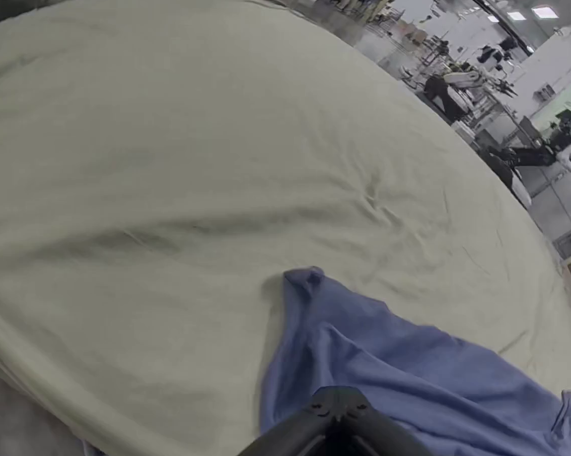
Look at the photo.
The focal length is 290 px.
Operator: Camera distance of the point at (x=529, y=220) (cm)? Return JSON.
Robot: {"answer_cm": 89.7}
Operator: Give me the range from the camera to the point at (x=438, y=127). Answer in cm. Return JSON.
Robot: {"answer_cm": 78.5}
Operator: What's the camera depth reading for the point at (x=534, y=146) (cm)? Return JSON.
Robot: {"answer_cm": 197.5}
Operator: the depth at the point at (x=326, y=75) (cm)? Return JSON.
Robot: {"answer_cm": 53.7}
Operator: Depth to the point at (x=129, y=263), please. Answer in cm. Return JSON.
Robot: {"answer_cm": 16.2}
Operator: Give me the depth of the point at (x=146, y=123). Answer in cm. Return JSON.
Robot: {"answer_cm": 23.8}
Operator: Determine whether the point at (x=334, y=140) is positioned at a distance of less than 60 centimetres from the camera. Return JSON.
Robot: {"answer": true}
